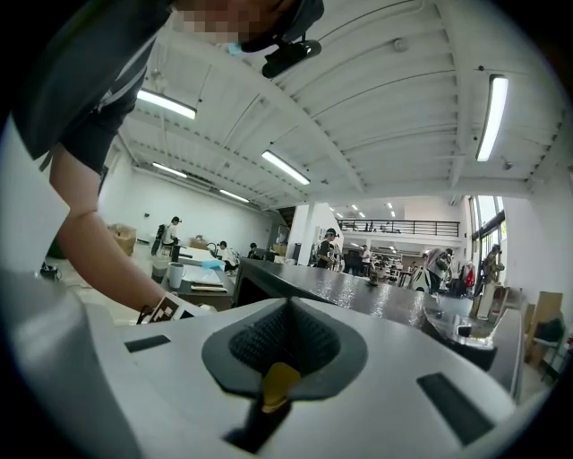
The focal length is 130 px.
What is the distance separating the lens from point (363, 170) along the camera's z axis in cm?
240.0

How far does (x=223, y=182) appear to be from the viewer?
12.324 ft

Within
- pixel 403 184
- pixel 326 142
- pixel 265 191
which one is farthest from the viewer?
pixel 265 191

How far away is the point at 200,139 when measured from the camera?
2.06 metres

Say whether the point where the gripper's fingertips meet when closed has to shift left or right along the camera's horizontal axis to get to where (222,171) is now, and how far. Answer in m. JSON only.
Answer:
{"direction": "left", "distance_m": 1.715}

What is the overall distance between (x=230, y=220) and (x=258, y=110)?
3901 millimetres

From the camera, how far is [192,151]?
2.44 metres

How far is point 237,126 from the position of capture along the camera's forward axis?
5.993 ft

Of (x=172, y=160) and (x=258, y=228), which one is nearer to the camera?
(x=172, y=160)

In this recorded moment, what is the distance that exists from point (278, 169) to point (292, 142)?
90.0 cm

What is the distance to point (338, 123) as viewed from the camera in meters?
1.55

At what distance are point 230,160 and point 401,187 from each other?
3.74 metres

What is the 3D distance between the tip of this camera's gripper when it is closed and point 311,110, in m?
2.12

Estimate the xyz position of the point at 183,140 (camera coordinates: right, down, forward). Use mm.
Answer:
(-2176, -1831, 2083)

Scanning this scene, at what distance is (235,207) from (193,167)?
2.10 meters

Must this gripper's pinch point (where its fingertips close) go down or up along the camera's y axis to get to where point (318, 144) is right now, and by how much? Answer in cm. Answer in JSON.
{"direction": "up", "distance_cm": 146.2}

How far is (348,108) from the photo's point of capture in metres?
1.29

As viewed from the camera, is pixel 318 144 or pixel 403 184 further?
pixel 403 184

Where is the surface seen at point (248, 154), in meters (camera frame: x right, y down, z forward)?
(-0.812, -1.514, 2.506)

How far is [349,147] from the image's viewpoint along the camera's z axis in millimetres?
1935

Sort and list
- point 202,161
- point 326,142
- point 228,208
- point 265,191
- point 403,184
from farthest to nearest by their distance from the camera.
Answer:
point 228,208 > point 265,191 > point 202,161 > point 403,184 > point 326,142

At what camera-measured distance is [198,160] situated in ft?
9.12

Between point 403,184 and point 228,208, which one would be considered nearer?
point 403,184

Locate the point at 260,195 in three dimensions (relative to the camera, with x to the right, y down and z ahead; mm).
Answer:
(-895, -1080, 4326)

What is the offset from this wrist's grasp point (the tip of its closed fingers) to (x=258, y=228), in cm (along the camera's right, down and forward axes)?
(-111.9, -7.4, 490.6)

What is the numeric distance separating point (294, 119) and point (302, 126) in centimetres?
15.5

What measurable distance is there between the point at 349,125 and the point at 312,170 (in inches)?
50.49
